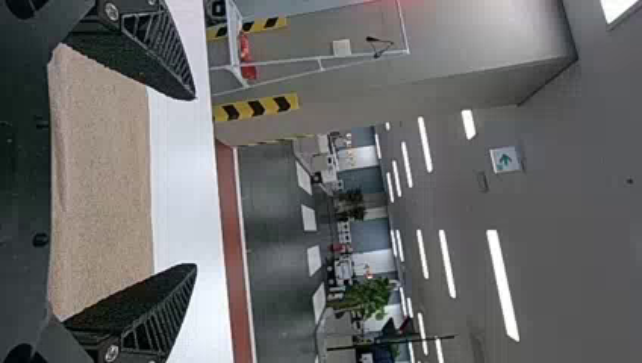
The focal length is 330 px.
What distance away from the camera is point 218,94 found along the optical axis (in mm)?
2336

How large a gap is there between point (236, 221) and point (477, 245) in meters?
3.292

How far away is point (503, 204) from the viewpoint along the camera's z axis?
355.9 centimetres

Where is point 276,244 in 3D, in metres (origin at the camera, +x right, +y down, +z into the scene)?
(-0.658, 0.853, 4.364)

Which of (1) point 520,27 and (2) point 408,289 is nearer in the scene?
(1) point 520,27

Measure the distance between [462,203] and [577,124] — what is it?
107.80 inches

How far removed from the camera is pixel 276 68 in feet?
7.760

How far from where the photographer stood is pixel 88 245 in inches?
13.30

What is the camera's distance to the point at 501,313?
13.172 feet

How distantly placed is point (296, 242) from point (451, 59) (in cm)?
418.3

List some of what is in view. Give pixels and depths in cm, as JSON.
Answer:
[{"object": "towel", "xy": [102, 182], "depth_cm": 37.0}]

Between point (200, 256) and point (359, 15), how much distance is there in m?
2.278

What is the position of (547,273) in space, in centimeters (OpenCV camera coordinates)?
(195.8, 82.4, 288.2)

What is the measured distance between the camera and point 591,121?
2121mm

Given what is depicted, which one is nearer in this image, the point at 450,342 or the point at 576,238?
the point at 576,238

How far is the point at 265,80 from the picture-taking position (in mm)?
2304

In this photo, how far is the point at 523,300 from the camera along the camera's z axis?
3.397 m

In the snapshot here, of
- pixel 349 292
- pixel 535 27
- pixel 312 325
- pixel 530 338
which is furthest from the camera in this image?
pixel 349 292
